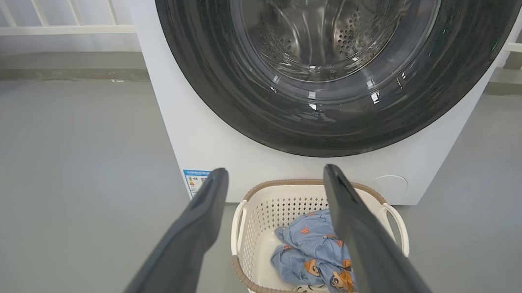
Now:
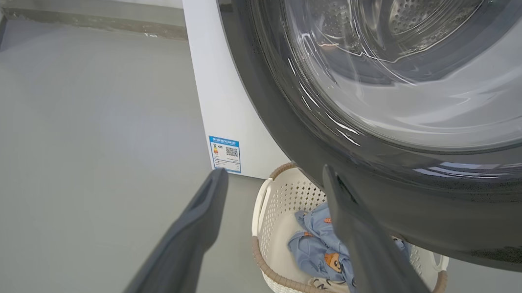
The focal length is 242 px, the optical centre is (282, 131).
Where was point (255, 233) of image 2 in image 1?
[235, 253]
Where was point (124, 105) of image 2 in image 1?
[97, 152]
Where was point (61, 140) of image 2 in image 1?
[35, 196]
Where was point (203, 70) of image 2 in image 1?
[170, 111]
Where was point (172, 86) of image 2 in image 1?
[144, 127]
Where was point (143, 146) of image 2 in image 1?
[120, 189]
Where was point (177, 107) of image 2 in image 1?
[151, 147]
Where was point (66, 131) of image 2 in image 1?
[39, 186]
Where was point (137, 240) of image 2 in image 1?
[123, 282]
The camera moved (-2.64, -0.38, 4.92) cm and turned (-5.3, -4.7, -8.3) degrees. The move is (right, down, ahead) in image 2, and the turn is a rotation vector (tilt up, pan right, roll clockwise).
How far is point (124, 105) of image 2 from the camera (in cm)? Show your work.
Match in image 1: (97, 152)
Lens distortion: small
With the camera's turn undone = (97, 152) rotated by (5.3, 4.7, 8.3) degrees = (127, 105)
Disparity in x = 127 - 124 = 3 px, too small to triangulate
Depth by eye ≈ 72.2 cm
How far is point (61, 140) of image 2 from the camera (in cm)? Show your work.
Match in image 1: (35, 196)
Lens distortion: too large to triangulate
Depth by eye ≈ 60.1 cm
